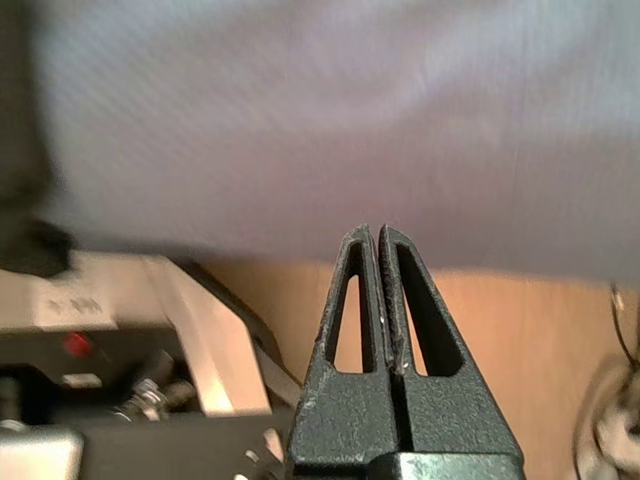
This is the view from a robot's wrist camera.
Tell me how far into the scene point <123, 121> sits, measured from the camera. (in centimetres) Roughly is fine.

22 cm

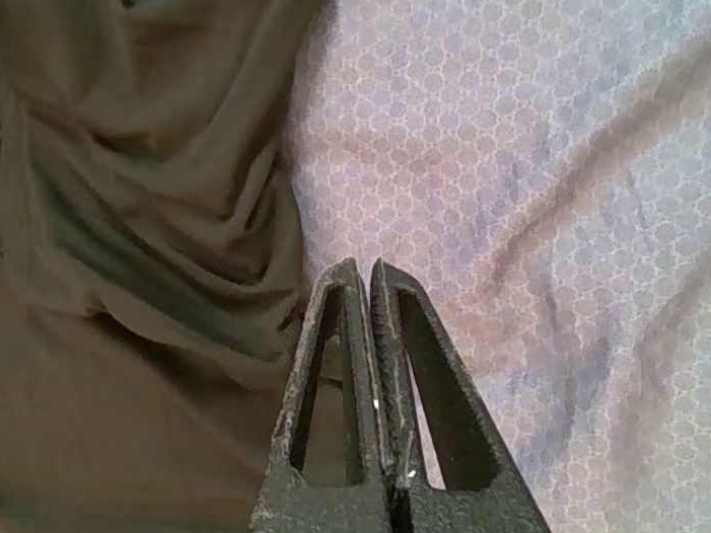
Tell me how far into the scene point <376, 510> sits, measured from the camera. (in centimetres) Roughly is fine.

8 cm

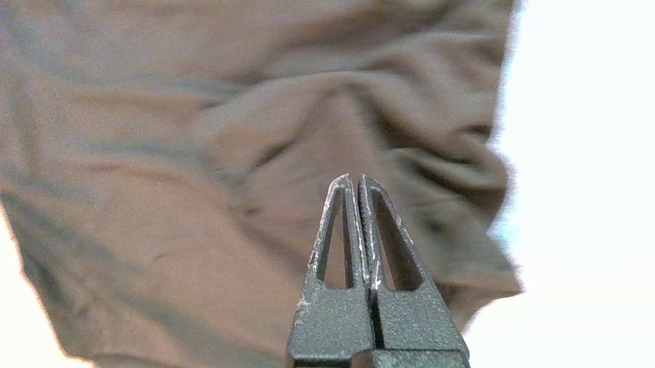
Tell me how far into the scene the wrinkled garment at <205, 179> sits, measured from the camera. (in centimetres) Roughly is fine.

23 cm

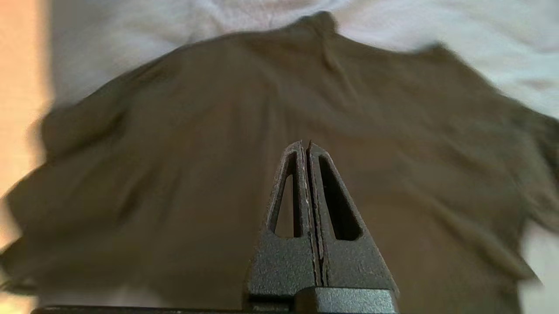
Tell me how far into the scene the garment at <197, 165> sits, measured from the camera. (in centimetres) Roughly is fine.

21 cm

